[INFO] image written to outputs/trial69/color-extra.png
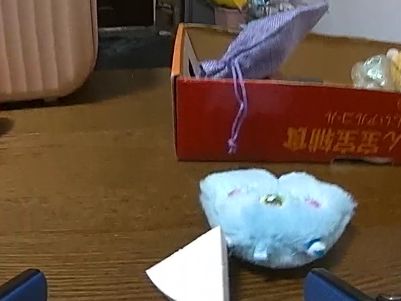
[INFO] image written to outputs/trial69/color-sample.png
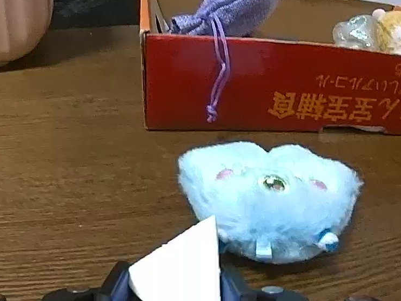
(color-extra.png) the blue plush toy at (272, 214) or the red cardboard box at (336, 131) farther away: The red cardboard box
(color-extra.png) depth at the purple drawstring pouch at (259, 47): 12.2 inches
